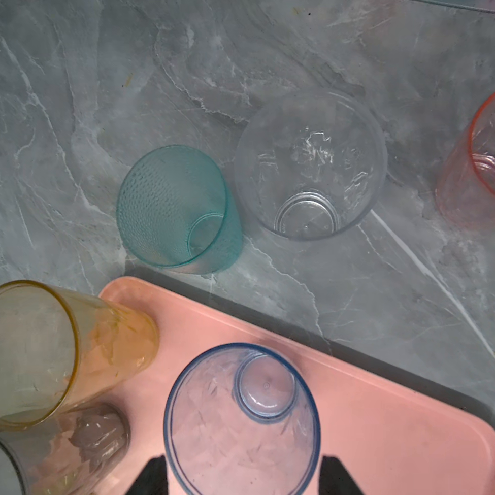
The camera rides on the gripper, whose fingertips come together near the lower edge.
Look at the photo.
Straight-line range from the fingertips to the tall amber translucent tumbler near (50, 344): 162 millimetres.
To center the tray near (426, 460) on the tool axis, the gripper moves 157 millimetres right and 166 millimetres down.
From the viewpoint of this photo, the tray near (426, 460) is 284 millimetres away.
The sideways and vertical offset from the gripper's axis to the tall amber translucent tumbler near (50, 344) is 113 millimetres left and 39 millimetres down.
